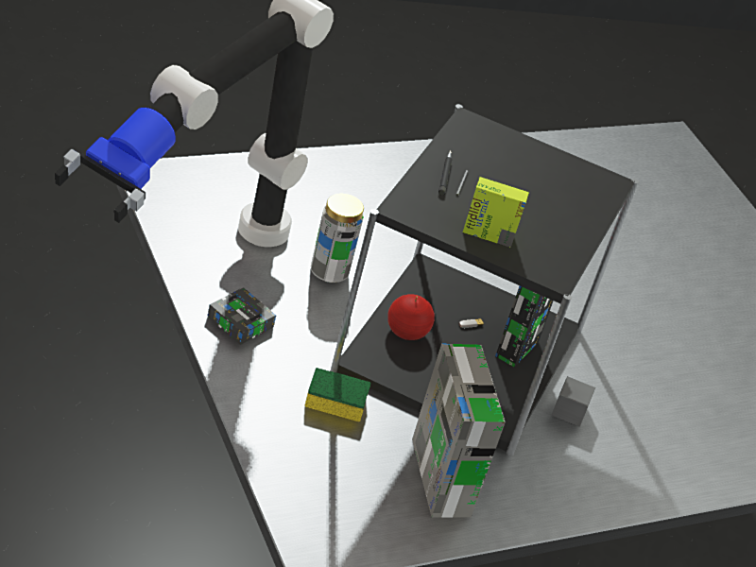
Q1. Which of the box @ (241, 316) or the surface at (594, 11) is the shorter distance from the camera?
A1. the box @ (241, 316)

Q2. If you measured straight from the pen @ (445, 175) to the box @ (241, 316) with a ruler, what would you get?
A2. 0.4 meters

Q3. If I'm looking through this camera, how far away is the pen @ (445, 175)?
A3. 2.5 meters

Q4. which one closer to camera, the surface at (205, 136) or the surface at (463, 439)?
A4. the surface at (463, 439)

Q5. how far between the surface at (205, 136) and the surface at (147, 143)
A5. 1.9 meters

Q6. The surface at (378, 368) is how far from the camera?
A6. 2.6 meters

